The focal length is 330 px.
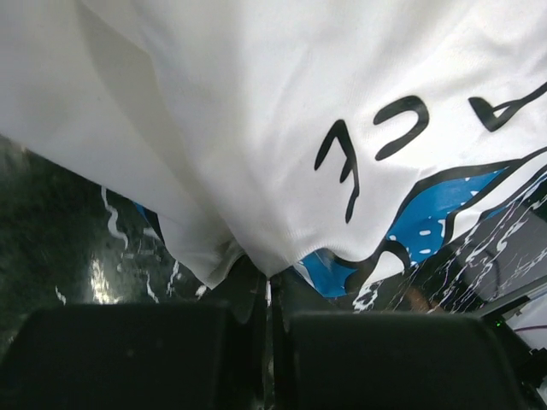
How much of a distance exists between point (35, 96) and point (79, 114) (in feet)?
0.034

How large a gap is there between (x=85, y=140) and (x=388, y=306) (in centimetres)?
27.9

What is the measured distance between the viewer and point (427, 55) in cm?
13.0

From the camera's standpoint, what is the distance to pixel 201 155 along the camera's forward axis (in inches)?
4.32

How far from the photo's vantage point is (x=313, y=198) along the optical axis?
136 millimetres

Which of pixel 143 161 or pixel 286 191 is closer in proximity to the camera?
pixel 143 161

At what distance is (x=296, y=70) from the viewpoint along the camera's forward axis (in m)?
0.112

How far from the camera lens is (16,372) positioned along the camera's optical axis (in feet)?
0.102

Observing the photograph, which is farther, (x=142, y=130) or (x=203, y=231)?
(x=203, y=231)

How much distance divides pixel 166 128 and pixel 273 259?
0.182 ft

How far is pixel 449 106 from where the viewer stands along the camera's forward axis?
0.148 m

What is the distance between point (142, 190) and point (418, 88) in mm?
117

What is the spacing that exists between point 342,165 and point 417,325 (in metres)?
0.111

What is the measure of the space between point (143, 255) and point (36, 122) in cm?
6.2

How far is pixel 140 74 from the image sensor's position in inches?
3.64

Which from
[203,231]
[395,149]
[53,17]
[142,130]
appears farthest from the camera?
[395,149]

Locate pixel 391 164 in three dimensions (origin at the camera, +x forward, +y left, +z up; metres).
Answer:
(0.152, -0.053, 0.020)

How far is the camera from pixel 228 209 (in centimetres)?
11.8

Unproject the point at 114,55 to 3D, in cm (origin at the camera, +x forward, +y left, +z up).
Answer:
(8.8, 4.3, 4.1)

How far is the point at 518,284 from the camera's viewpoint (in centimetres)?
49.7

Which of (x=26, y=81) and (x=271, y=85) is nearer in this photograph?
(x=26, y=81)

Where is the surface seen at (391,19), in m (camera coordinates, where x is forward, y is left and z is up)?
(0.114, -0.040, 0.065)

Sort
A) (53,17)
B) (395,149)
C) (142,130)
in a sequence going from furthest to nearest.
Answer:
(395,149) > (142,130) > (53,17)
